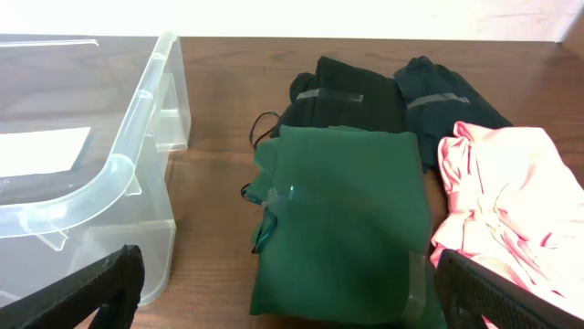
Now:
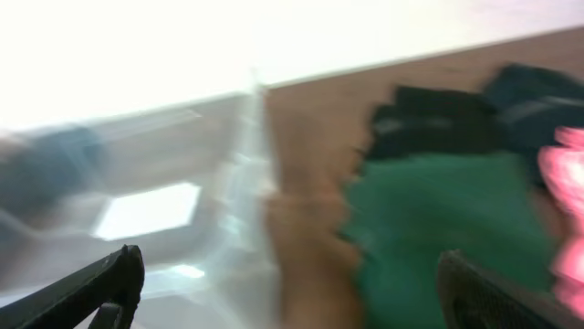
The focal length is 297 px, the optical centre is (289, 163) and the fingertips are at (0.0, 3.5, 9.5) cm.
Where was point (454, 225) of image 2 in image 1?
[355, 193]
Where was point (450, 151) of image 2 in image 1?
[360, 126]
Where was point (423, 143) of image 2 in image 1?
[337, 114]
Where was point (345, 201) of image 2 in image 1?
[255, 161]
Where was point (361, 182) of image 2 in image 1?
[273, 143]
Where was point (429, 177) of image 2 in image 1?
[337, 147]
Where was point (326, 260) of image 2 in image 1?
[227, 219]
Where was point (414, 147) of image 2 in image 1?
[328, 117]
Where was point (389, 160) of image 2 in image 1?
[303, 126]
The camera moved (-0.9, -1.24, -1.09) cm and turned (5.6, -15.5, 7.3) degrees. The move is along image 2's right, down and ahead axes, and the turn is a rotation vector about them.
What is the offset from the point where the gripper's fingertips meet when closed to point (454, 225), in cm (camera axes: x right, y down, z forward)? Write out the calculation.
Same point in image 1: (355, 193)
Lens distortion: small, but the shift is too small to rely on once the turn is undone
Depth ≈ 24.1 cm
Right of the camera = (x − centre x) × depth / focal length = (454 − 289) × 24.1 / 297 = 13.4 cm
Down from the camera = (y − centre y) × depth / focal length = (225 − 163) × 24.1 / 297 = 5.0 cm
From the fingertips = (right, down, depth) − fingertips = (13.4, 5.0, 24.1) − (0.0, 3.5, 9.5) = (13.4, 1.5, 14.6) cm
If I closed now, would that point be between the fingertips? no
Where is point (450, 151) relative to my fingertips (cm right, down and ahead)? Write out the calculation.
Same point in image 1: (360, 126)
Lens distortion: small
Corrected for the turn = (360, 126) rotated by (-5.6, 15.5, -7.3) degrees = (448, 138)
Shift in y = 138 − 151 = -13 px
Pixels from centre = 138 − 163 = -25 px
Depth = (focal length × move down − pixels from centre × move ahead) / shift = (297 × (-1.24) − (-25) × (-1.09)) / (-13) = (-368.28 − 27.25) / (-13) = -395.53 / (-13) = 30.4 cm
Right of the camera = (x − centre x) × depth / focal length = (450 − 289) × 30.4 / 297 = 16.5 cm
Down from the camera = (y − centre y) × depth / focal length = (151 − 163) × 30.4 / 297 = -1.2 cm
From the fingertips = (right, down, depth) − fingertips = (16.5, -1.2, 30.4) − (0.0, 3.5, 9.5) = (16.5, -4.7, 20.9) cm
If I closed now, would that point be between the fingertips? no
